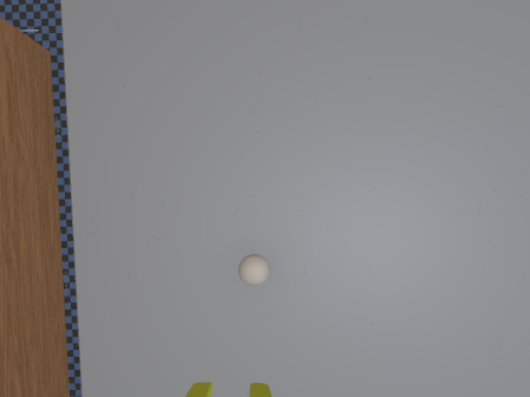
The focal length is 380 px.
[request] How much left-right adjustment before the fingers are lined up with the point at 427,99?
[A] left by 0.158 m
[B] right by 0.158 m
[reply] B
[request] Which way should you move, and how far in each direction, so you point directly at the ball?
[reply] Right by 0.003 m, up by 0.008 m
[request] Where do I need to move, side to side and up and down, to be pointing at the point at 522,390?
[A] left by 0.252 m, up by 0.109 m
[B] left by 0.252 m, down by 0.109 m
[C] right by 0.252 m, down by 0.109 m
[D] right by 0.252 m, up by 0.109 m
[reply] C
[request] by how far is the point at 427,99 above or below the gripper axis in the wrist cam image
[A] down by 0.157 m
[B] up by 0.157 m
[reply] B
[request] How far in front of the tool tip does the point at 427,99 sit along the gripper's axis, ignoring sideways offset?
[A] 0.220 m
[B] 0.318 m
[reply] A
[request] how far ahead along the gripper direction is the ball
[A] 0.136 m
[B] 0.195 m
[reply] B
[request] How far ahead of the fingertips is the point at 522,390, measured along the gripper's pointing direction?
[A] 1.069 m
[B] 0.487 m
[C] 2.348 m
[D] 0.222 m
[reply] D
